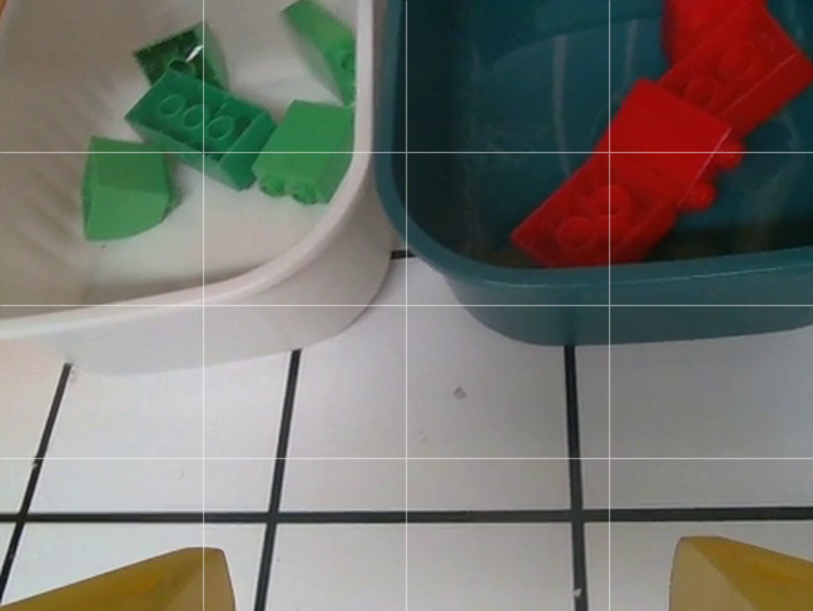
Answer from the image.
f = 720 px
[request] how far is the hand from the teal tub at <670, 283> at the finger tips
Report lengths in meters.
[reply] 0.109 m.
